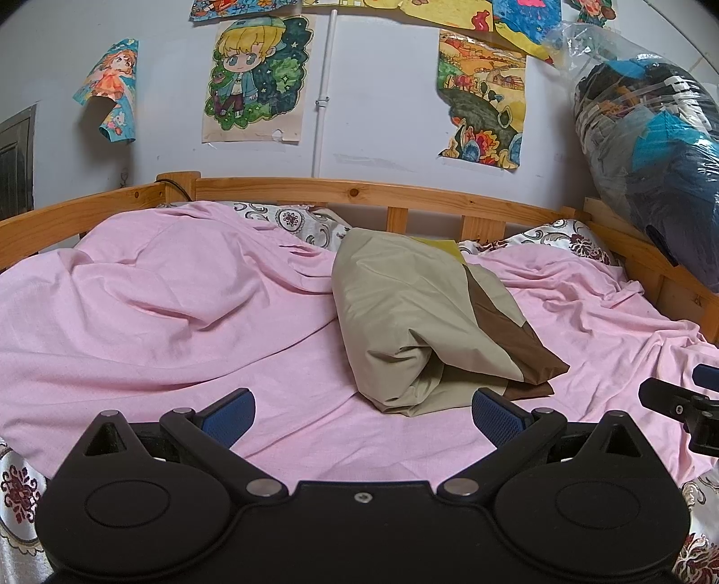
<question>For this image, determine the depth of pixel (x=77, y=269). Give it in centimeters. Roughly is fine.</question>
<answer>Approximately 28 cm</answer>
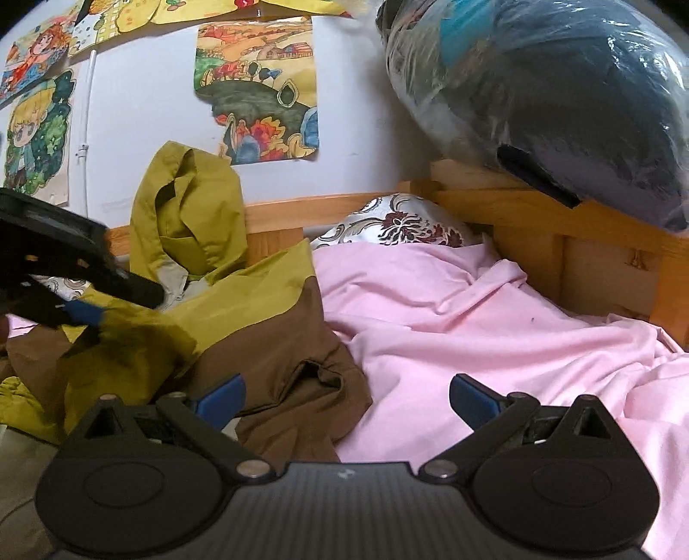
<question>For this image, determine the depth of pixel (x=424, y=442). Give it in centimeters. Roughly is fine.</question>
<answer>Approximately 20 cm</answer>
